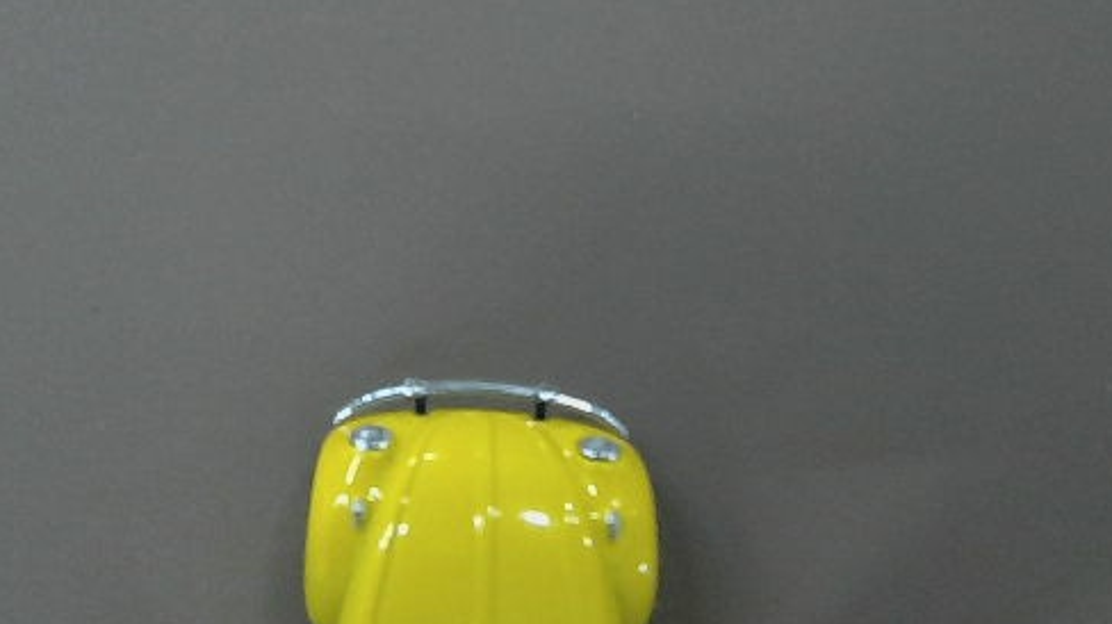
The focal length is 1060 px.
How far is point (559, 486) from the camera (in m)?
0.139
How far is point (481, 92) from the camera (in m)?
0.174
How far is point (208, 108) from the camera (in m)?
0.173
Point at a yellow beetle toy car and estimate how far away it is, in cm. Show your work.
Pixel: (481, 563)
Edge pixels: (306, 596), (657, 596)
Apparent size = 657 - 306 = 351 px
Real size ≈ 4.8 cm
Distance = focal length * real size / apparent size = 1060 * 4.8 / 351 = 14.5 cm
